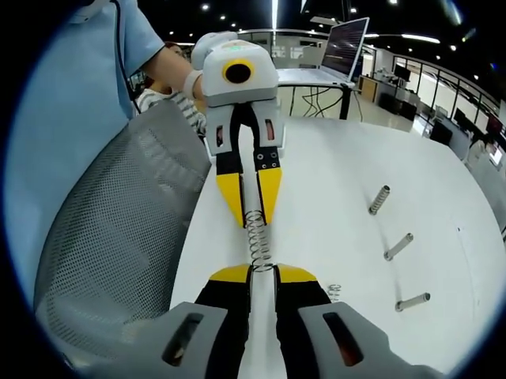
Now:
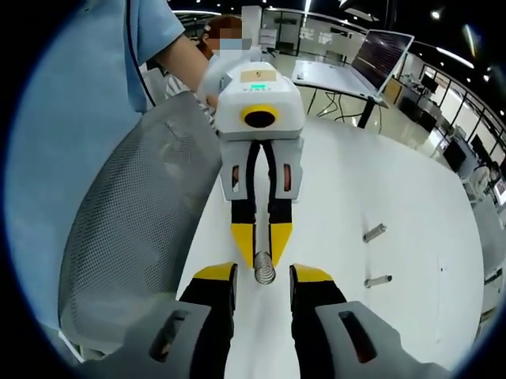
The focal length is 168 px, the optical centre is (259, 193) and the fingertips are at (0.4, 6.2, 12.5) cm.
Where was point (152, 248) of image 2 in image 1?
[141, 251]
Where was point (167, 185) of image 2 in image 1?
[155, 189]
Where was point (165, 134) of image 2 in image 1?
[152, 139]
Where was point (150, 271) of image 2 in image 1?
[140, 275]
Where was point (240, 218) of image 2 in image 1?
[225, 169]
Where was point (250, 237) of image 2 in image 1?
[236, 188]
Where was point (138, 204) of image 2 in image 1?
[127, 204]
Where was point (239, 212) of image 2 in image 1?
[225, 165]
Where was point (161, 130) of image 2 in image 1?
[148, 135]
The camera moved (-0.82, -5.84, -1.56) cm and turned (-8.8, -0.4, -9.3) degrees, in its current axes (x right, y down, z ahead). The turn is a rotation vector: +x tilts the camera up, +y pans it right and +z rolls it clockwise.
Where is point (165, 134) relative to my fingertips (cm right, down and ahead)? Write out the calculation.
In image 1: (152, 139)
Lens distortion: too large to triangulate
Depth ≈ 23.9 cm
Right of the camera ≈ -15.9 cm
Down from the camera ≈ -9.9 cm
From the fingertips = (right, down, depth) - fingertips = (-15.9, -9.9, 23.9) - (0.4, 6.2, 12.5) = (-16.3, -16.1, 11.4) cm
Would closing now pinch that exact spot? no
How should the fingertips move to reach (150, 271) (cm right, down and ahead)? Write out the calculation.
In image 1: (140, 275)
Lens distortion: too large to triangulate
Depth ≈ 19.7 cm
Right of the camera ≈ -16.8 cm
Down from the camera ≈ 12.0 cm
From the fingertips = (right, down, depth) - fingertips = (-16.8, 12.0, 19.7) - (0.4, 6.2, 12.5) = (-17.2, 5.8, 7.2) cm
Would closing now pinch that exact spot? no
